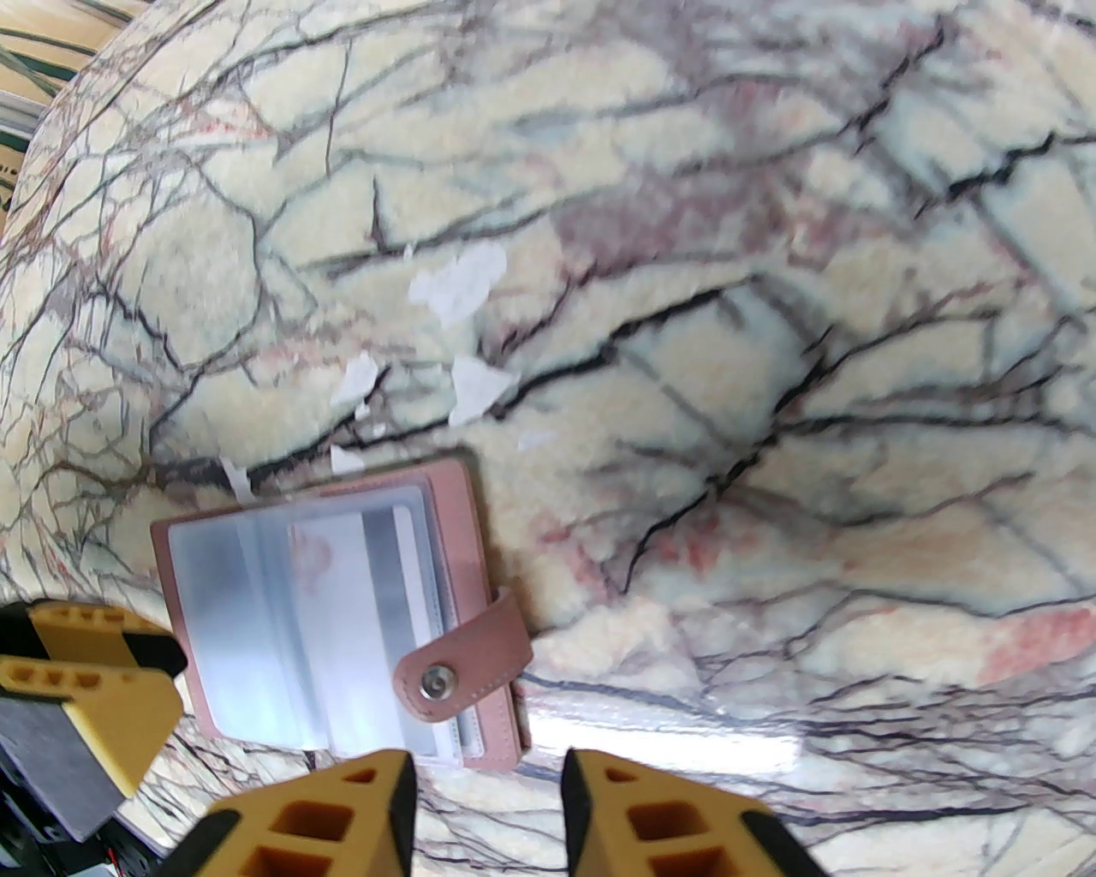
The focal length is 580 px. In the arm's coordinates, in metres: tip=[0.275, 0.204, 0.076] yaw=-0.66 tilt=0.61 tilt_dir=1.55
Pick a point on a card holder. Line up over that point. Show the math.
Card holder: at (318, 607)
Spot straight below the gripper: (616, 601)
Offset right in the image ≈ -0.106 m
Offset up in the image ≈ -0.010 m
Image right, in the arm's axes = (cos(yaw), sin(yaw)) = (cos(-0.66), sin(-0.66)) = (0.790, -0.613)
Image up, in the arm's axes = (-sin(yaw), cos(yaw)) = (0.613, 0.790)
Move = offset right × image right + offset up × image up = -0.106 × (0.790, -0.613) + (-0.010) × (0.613, 0.790) = (-0.090, 0.057) m
Goal = tip + move = (0.275, 0.204) + (-0.090, 0.057) = (0.185, 0.261) m
Length of the move = √((-0.090)² + 0.057²) = 0.107 m
Lined up before the move (within 0.02 m)? 0.107 ≥ 0.02, so no
